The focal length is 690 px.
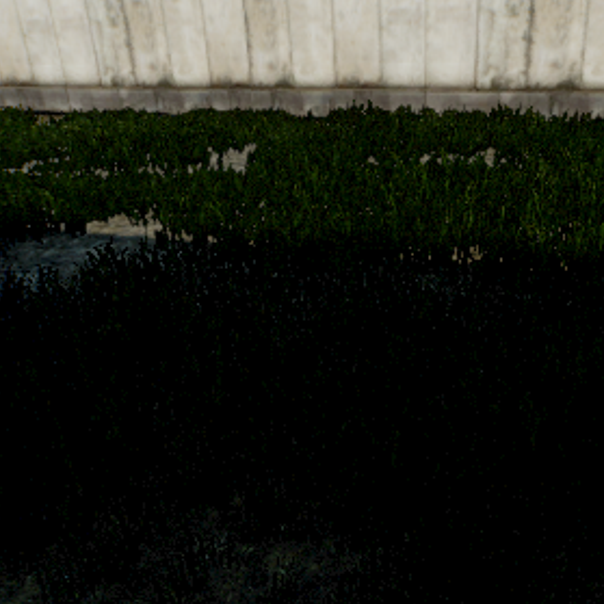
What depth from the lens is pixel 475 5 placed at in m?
16.6

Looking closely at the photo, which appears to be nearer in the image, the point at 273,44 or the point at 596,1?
the point at 596,1

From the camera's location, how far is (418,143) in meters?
14.0

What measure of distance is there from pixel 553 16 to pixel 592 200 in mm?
9234

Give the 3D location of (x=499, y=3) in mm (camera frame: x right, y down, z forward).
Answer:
(4580, -6745, 16373)

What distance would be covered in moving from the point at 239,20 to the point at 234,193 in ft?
34.6

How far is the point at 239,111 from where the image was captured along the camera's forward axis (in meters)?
19.4

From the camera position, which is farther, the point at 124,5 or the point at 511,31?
the point at 124,5

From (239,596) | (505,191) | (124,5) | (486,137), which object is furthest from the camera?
(124,5)

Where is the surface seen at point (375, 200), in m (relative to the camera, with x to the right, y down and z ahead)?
(1.03, -1.34, 9.54)

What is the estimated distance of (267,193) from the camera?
9.83 metres

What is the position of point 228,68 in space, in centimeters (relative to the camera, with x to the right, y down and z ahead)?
(-184, -614, 1987)

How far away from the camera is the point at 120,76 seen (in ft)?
70.4

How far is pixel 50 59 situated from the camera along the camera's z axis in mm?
22275

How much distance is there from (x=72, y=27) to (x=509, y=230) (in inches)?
701

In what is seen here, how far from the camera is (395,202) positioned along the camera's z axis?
9005mm

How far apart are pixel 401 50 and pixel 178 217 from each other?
10.6 m

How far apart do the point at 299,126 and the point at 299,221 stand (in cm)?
813

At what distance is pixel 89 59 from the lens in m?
21.7

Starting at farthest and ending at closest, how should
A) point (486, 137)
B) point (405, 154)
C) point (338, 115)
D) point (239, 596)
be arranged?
point (338, 115)
point (486, 137)
point (405, 154)
point (239, 596)

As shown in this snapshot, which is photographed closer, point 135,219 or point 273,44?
point 135,219

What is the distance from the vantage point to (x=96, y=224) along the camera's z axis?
32.7ft

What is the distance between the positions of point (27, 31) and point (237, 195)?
49.4 feet
